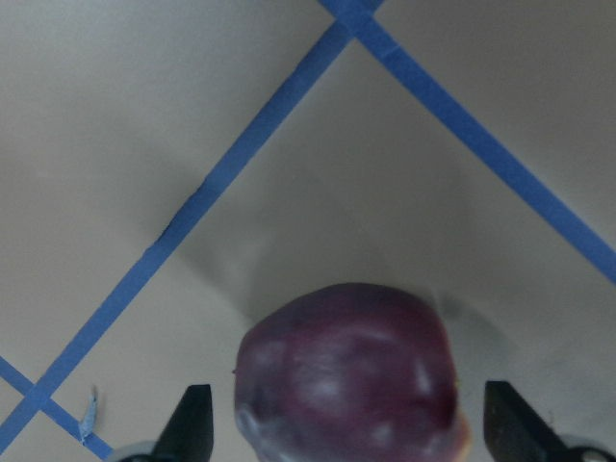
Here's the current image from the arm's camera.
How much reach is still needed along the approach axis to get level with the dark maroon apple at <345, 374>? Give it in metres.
0.008 m.
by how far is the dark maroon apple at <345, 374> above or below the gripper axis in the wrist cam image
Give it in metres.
Up by 0.003 m.
